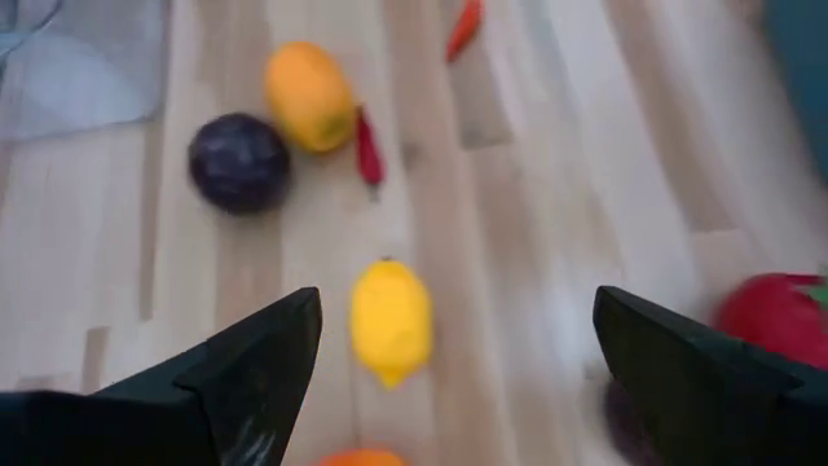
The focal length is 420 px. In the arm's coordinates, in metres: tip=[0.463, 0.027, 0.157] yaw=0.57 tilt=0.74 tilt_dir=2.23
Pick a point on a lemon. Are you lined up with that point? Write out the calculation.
Lemon: pixel (392, 337)
Where the gripper would land if lowered straight down: (461, 361)
Error right in the picture ~ -0.036 m
Error up in the picture ~ 0.009 m
Picture right, in the arm's axes = (cos(yaw), sin(yaw)) = (cos(0.57), sin(0.57)) = (0.842, 0.540)
Picture up, in the arm's axes = (-sin(yaw), cos(yaw)) = (-0.540, 0.842)
Move = error right * picture right + error up * picture up = -0.036 * (0.842, 0.540) + 0.009 * (-0.540, 0.842) = (-0.035, -0.012) m
New position = tip + move = (0.463, 0.027) + (-0.035, -0.012) = (0.428, 0.015) m
Distance to move = sqrt((-0.035)**2 + (-0.012)**2) = 0.037 m
Lined up (within 0.02 m)? 0.037 >= 0.02, so no
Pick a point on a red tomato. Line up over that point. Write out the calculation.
Red tomato: pixel (769, 316)
Where the gripper would land if lowered straight down: (461, 361)
Error right in the picture ~ 0.145 m
Error up in the picture ~ 0.014 m
Picture right, in the arm's axes = (cos(yaw), sin(yaw)) = (cos(0.57), sin(0.57)) = (0.842, 0.540)
Picture up, in the arm's axes = (-sin(yaw), cos(yaw)) = (-0.540, 0.842)
Move = error right * picture right + error up * picture up = 0.145 * (0.842, 0.540) + 0.014 * (-0.540, 0.842) = (0.115, 0.090) m
New position = tip + move = (0.463, 0.027) + (0.115, 0.090) = (0.578, 0.117) m
Distance to move = sqrt(0.115**2 + 0.090**2) = 0.146 m
Lined up before moving (within 0.02 m)? 0.146 >= 0.02, so no
